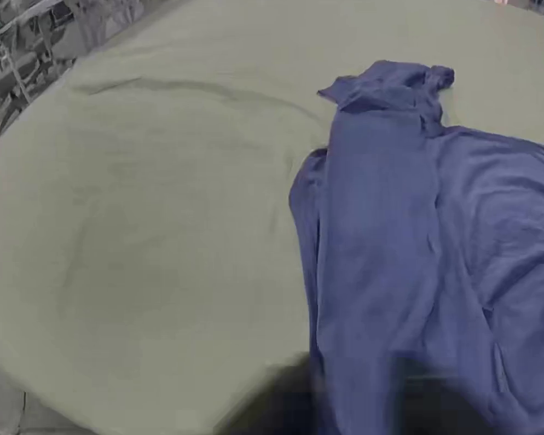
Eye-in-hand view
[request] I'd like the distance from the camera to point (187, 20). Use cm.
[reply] About 84.4 cm.
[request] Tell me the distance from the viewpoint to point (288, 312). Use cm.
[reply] 24.4 cm or so.
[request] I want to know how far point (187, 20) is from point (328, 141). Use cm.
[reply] Straight line: 79.1 cm.
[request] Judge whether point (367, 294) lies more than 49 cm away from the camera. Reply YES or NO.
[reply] NO.
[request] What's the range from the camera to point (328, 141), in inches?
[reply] Its depth is about 14.2 in.
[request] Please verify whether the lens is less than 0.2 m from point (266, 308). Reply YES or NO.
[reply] NO.
